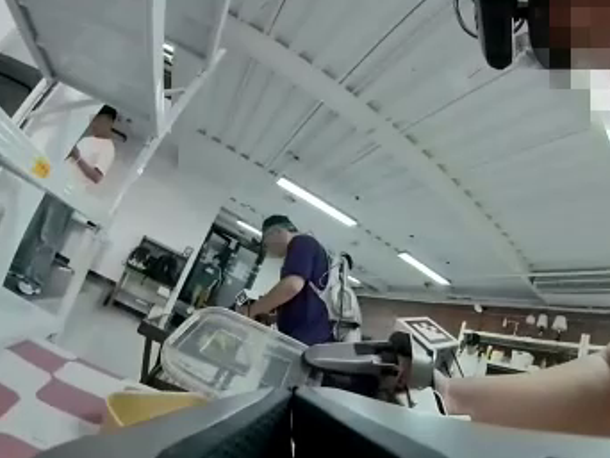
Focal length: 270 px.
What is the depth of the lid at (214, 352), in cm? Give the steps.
True size ≈ 15.4 cm
Edge pixels: (161, 352), (302, 352)
Size in the image = 302 - 161 = 141 px
Distance from the camera = focal length * true size / size in the image = 270 * 15.4 / 141 = 29.5 cm
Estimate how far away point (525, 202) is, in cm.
233.8
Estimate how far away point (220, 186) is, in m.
4.784
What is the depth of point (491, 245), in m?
2.967
